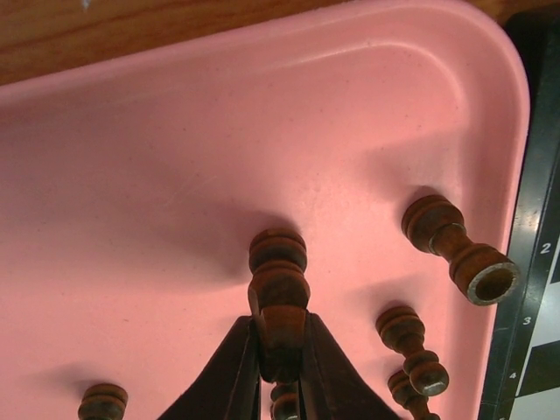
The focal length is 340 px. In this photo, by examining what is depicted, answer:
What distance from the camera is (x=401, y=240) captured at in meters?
0.107

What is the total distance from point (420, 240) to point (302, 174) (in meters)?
0.039

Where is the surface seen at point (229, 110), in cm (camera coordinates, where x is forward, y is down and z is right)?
(8.1, -2.4, -1.1)

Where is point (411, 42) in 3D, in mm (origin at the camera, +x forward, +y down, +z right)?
(78, -39, 31)

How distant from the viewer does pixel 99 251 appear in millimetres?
94

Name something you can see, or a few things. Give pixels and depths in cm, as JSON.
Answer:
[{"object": "pink tray", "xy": [174, 131], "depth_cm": 8.2}]

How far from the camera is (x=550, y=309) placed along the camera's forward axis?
0.114 meters

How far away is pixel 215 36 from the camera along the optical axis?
6.6cm

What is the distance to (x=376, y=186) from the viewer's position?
9.7 centimetres

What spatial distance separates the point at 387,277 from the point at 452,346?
51 millimetres

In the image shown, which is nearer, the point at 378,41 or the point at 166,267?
the point at 378,41

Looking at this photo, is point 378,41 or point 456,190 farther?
point 456,190

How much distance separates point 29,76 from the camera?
7.4 cm

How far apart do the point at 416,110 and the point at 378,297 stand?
0.063 m

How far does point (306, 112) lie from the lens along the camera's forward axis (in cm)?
8.4

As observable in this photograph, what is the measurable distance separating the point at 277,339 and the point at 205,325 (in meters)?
0.045

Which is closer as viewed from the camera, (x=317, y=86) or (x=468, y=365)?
(x=317, y=86)

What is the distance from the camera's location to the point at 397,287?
0.117 metres
